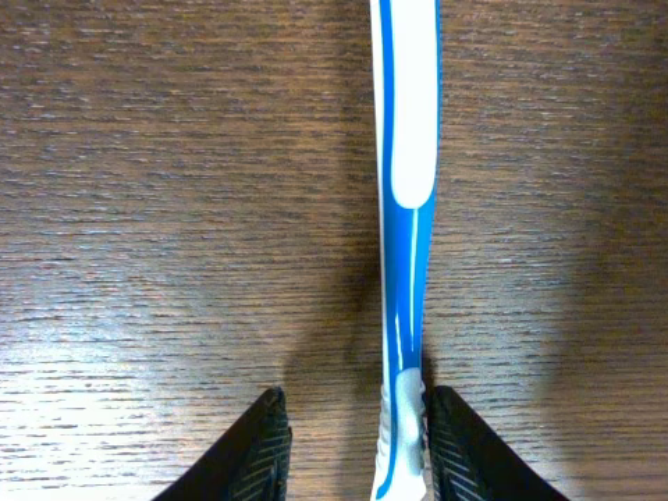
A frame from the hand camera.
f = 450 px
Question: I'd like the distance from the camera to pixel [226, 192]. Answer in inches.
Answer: about 3.4 inches

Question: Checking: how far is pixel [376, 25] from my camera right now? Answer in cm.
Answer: about 6.7 centimeters

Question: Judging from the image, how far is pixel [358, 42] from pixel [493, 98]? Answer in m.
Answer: about 0.025 meters

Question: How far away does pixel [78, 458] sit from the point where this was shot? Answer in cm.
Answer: about 10.9 centimeters

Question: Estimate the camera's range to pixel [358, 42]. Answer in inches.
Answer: about 3.0 inches

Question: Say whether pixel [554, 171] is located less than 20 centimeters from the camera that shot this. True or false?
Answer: true

